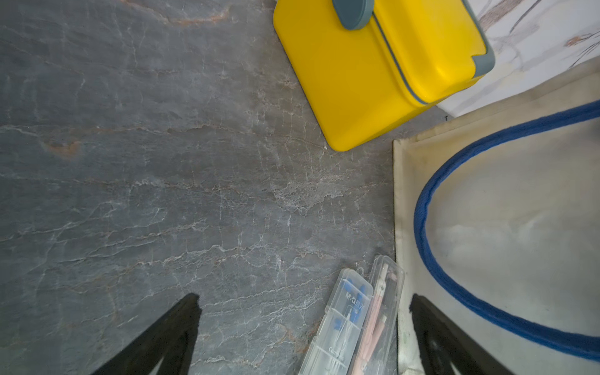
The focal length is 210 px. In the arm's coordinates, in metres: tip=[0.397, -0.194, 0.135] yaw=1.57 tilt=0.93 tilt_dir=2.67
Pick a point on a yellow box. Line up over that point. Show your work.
Yellow box: pixel (373, 73)
Spot straight below the gripper: (237, 282)
Error right in the picture ≈ 0.080 m
Error up in the picture ≈ 0.171 m
Picture right, in the arm's axes = (cos(yaw), sin(yaw)) = (cos(1.57), sin(1.57)) = (0.001, 1.000)
Picture up, in the arm's axes = (-sin(yaw), cos(yaw)) = (-1.000, 0.001)
Move = error right * picture right + error up * picture up = 0.080 * (0.001, 1.000) + 0.171 * (-1.000, 0.001) = (-0.171, 0.080) m
Goal = tip + move = (0.397, -0.194) + (-0.171, 0.080) = (0.226, -0.114) m
Length of the move = sqrt((-0.171)^2 + 0.080^2) = 0.189 m
Already lined up (within 0.02 m)? 0.189 >= 0.02, so no
